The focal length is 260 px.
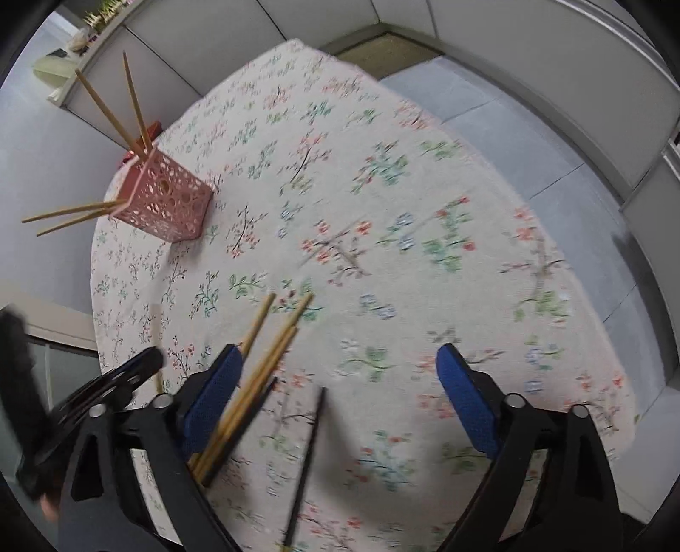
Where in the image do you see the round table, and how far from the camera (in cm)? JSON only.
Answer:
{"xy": [383, 191], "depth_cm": 19.0}

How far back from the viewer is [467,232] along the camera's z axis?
156 millimetres

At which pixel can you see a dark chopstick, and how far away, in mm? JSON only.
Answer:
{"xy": [308, 459], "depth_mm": 154}

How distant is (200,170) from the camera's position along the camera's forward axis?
1.038 ft

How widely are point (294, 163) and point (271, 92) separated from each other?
18.6 centimetres

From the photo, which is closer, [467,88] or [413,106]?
[413,106]

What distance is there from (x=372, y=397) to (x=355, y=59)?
113.9 cm

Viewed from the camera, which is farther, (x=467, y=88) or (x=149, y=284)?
(x=467, y=88)

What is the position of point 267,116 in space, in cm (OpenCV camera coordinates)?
(-9.7, -21.2, 29.0)

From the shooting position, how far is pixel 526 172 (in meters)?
0.446

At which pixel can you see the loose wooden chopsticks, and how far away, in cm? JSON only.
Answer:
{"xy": [272, 353], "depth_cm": 18.8}

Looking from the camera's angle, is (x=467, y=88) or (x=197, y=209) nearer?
(x=197, y=209)

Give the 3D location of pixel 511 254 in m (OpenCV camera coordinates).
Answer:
(0.108, -0.015, 0.140)

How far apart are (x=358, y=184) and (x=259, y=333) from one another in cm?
14.3

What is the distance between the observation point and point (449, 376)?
93mm

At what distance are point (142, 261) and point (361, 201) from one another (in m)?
0.348

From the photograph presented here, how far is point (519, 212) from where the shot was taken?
0.469 feet

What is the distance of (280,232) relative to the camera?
0.718ft

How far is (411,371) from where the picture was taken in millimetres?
148

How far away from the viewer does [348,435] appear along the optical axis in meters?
0.150
